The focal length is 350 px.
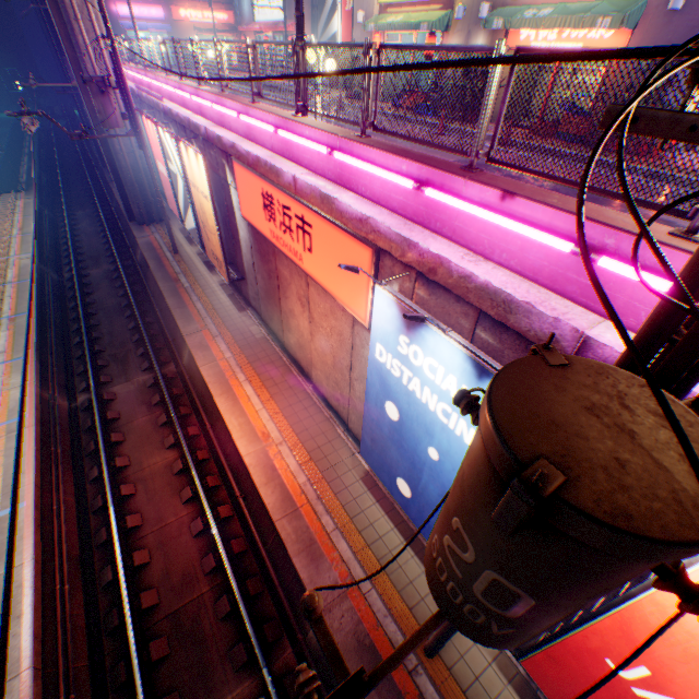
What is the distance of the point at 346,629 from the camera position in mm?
6547

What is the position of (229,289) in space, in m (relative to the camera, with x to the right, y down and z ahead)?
(-5.30, -2.64, 15.48)

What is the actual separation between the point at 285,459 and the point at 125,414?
633 cm

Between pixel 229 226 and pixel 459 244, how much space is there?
10.6m

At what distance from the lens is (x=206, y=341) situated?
12.8 metres

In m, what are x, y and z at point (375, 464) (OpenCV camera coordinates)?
(0.54, 2.42, 7.34)

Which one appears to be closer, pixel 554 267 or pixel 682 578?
pixel 682 578

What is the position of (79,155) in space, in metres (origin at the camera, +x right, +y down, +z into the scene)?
(-28.54, -20.47, 36.91)

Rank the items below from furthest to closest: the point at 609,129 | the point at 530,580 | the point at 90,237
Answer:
1. the point at 90,237
2. the point at 530,580
3. the point at 609,129

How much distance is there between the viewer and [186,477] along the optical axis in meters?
10.0

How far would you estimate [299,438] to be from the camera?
9703 millimetres

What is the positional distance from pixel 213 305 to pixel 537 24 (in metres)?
15.0

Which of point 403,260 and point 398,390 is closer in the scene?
point 403,260

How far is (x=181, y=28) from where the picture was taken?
40094 mm

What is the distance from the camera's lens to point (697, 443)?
1277mm

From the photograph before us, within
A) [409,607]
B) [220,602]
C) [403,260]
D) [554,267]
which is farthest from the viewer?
[220,602]

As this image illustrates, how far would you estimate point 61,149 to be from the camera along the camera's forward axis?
38781 millimetres

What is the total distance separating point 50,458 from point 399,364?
34.3 feet

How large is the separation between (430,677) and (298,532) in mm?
3491

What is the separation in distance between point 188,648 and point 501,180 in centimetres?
1017

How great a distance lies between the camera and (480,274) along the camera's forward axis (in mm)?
4082

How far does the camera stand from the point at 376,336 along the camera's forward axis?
555 centimetres

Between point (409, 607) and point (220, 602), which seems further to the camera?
point (220, 602)
